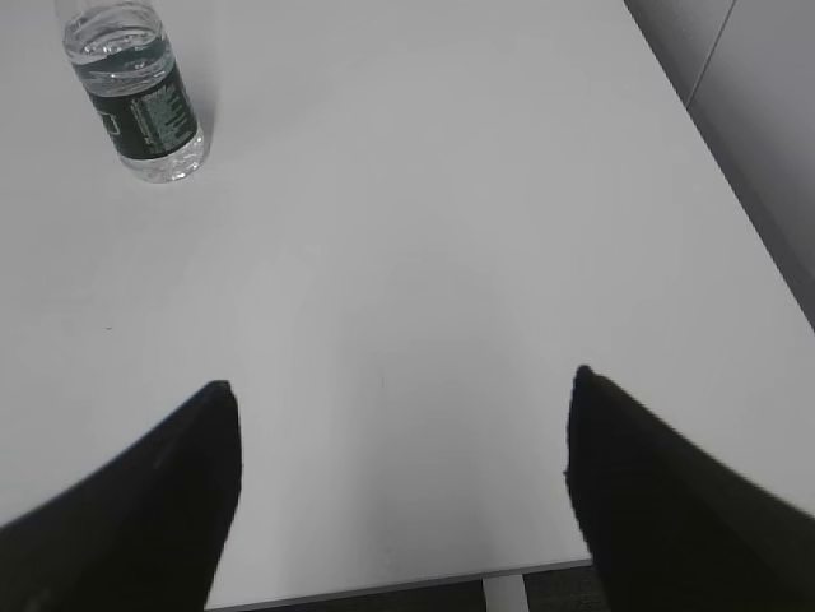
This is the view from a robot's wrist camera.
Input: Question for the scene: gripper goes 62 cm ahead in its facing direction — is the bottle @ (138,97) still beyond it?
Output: No
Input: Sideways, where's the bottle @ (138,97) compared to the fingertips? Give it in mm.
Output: Just about 161 mm left.
